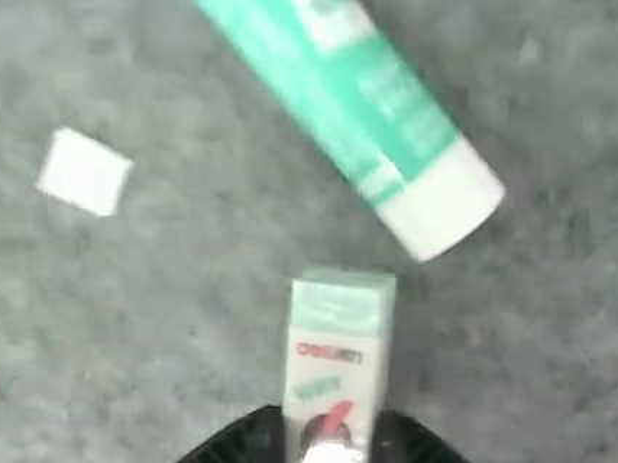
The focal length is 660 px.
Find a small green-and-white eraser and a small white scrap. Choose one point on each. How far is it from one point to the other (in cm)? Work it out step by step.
Small green-and-white eraser: pixel (332, 356), depth ≈ 12.1 cm
Small white scrap: pixel (86, 172), depth ≈ 13.2 cm
Difference in the image plane ≈ 6.1 cm
Depth difference = 13.2 - 12.1 = 1.1 cm
Distance = √(difference in the image plane² + depth difference²) = √(6.1² + 1.1²) = 6.2 cm
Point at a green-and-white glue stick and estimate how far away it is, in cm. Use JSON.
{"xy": [349, 107], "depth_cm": 11.3}
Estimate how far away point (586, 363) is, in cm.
13.8
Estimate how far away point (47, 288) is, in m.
0.139
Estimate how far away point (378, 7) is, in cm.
12.2
